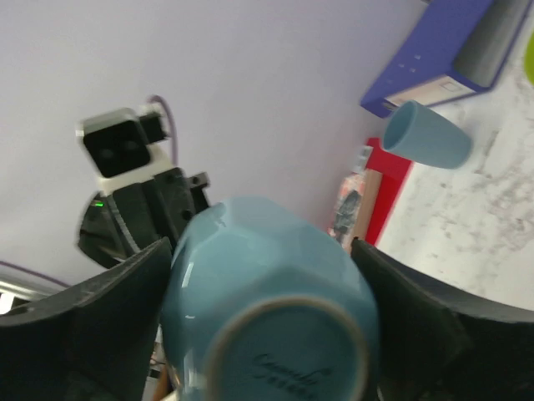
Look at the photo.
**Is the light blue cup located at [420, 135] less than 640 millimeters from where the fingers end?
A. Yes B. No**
A.

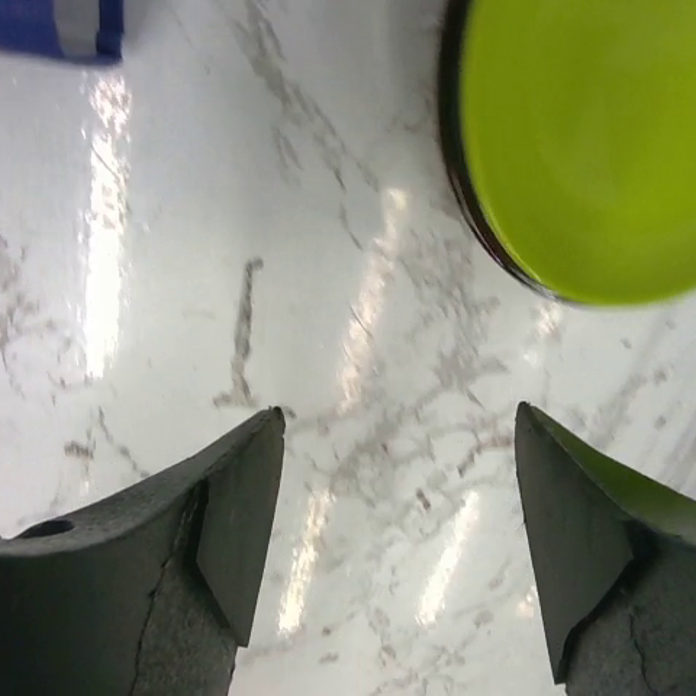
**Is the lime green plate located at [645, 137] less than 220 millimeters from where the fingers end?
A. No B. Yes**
B.

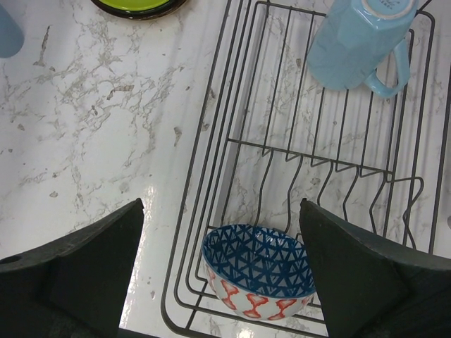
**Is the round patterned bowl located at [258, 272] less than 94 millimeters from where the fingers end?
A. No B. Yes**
A.

